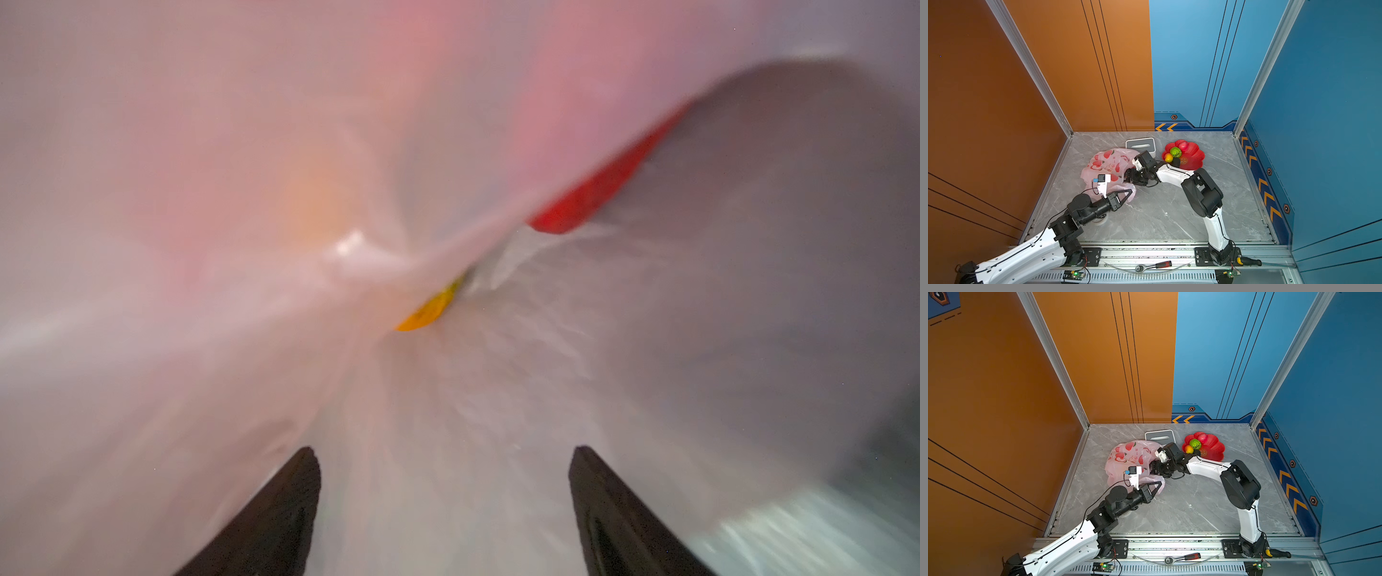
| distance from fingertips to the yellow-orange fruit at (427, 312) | 105 mm |
